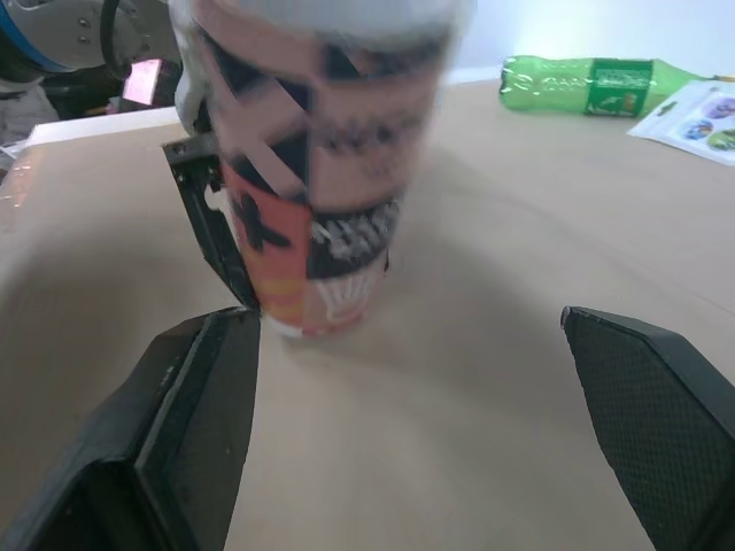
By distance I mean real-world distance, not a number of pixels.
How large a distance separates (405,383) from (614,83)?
44.3 cm

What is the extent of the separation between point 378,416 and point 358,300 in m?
0.048

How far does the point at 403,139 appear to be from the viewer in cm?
12.8

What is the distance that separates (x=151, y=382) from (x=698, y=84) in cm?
55.1

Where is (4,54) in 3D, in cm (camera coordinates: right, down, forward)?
(-19.9, -12.1, 24.1)

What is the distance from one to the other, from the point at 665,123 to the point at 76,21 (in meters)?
0.475

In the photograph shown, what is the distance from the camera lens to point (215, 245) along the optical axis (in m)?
0.196

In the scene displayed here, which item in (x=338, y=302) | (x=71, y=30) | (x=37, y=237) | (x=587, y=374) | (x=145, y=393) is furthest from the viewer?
(x=37, y=237)

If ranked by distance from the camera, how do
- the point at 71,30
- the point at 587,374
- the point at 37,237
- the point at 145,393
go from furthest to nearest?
the point at 37,237 > the point at 71,30 > the point at 587,374 > the point at 145,393

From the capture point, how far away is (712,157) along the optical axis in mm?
375

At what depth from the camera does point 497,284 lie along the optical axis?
234 millimetres

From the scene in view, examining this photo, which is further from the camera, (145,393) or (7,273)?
(7,273)

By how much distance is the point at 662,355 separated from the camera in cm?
7.1

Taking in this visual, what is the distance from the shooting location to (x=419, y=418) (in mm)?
166

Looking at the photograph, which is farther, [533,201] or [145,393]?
[533,201]

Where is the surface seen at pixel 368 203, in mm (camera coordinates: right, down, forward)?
(-1, -23, 141)

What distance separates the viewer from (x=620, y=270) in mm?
241

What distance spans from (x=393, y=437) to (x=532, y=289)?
0.114 metres

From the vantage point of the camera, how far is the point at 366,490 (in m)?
0.143

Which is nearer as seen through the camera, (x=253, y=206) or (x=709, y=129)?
(x=253, y=206)

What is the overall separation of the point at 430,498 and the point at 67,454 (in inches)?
4.39

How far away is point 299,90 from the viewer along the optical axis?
106 millimetres

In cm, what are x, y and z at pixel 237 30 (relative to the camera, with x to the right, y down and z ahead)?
(-2.9, -5.5, 9.8)
